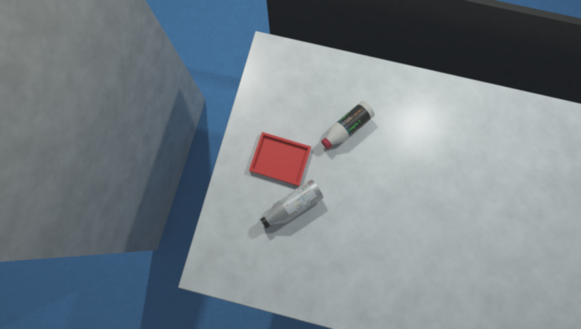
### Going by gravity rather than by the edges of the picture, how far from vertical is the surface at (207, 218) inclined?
~90 degrees

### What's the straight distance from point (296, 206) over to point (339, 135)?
~0.22 metres

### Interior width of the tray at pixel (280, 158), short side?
~0.10 metres

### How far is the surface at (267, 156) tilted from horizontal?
~0 degrees

